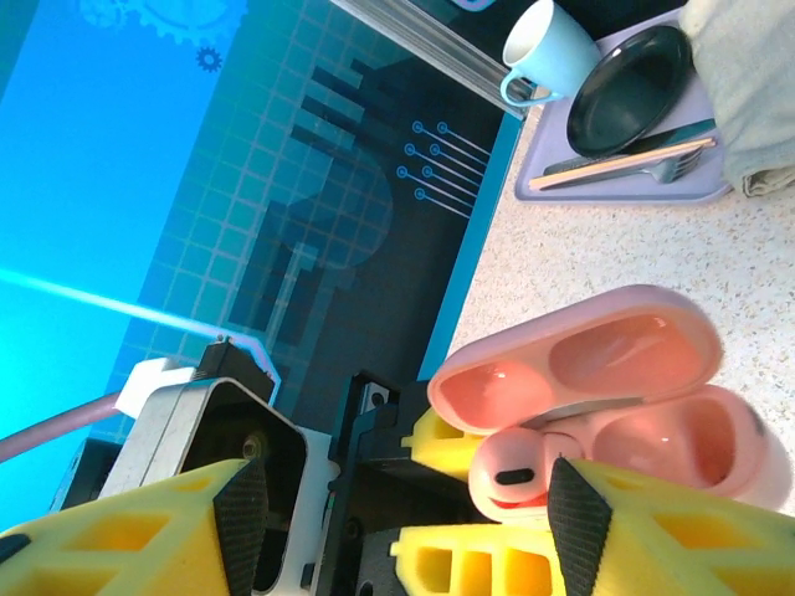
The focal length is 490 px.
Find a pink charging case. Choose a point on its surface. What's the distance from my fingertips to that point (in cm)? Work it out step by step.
Where the fingertips would meet: pixel (406, 483), depth ~ 9.3 cm
Pink charging case: pixel (641, 342), depth ~ 8.6 cm
Forward = object depth - fingertip depth = 8.6 - 9.3 = -0.7 cm
Right of the fingertips ~ 4.2 cm
Down from the fingertips ~ -2.8 cm
Distance = sqrt(forward**2 + right**2 + down**2) = sqrt((-0.7)**2 + 4.2**2 + (-2.8)**2) = 5.1 cm
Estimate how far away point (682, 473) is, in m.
0.088
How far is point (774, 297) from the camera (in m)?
0.358
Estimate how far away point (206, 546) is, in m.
0.068
